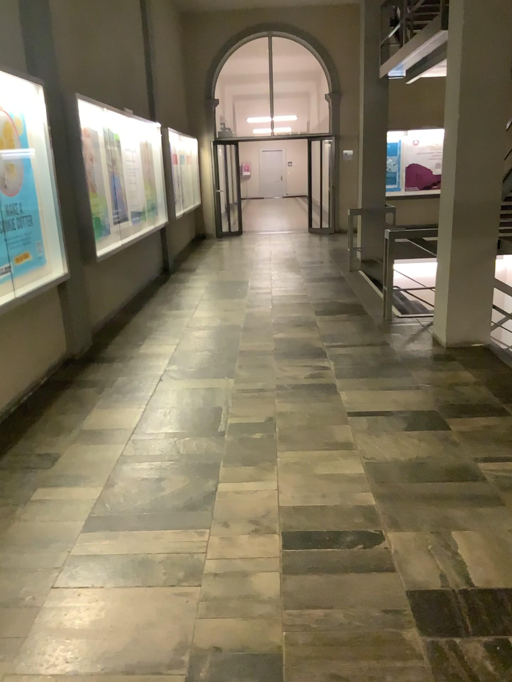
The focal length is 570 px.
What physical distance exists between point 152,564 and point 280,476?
85 cm

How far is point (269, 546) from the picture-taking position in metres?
2.37

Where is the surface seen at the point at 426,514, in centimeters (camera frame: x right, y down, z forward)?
(77, 81, 254)

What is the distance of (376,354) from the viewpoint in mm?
4664

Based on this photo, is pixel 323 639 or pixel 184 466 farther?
pixel 184 466

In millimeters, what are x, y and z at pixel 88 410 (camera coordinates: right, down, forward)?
(-1123, 517, 3828)

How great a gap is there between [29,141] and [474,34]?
10.9ft

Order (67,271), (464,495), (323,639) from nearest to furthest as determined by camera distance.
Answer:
1. (323,639)
2. (464,495)
3. (67,271)

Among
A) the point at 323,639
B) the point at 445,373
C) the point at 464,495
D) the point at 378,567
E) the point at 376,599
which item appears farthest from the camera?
the point at 445,373

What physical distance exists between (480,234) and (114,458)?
10.9 feet

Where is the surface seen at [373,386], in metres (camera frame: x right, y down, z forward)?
(0.84, 0.37, 4.03)

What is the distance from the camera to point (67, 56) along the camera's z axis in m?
4.86

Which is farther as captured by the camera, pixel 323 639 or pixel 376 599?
pixel 376 599

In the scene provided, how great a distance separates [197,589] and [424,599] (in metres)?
0.83

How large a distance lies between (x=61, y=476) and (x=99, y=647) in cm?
123

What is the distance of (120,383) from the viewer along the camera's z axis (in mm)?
4277

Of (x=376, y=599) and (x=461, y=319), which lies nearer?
(x=376, y=599)

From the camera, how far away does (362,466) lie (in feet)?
9.76

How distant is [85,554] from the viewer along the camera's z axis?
236cm

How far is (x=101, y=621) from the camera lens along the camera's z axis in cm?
201

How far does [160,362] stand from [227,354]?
0.56 metres

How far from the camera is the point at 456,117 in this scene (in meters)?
4.32

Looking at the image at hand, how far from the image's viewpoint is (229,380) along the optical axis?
425cm
